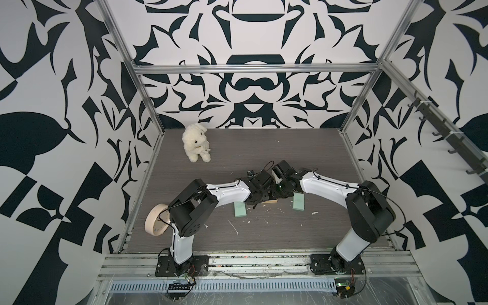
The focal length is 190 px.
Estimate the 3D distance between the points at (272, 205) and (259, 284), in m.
0.319
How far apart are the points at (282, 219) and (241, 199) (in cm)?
34.6
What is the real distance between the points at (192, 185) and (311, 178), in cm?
37.5
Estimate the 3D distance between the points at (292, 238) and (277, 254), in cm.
9.4
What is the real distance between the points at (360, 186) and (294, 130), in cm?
78.5
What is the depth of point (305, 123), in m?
1.242
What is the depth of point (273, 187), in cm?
82.4
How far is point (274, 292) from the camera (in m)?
0.705
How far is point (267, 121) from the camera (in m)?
1.237
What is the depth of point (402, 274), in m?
0.739
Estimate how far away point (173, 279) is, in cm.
72.9
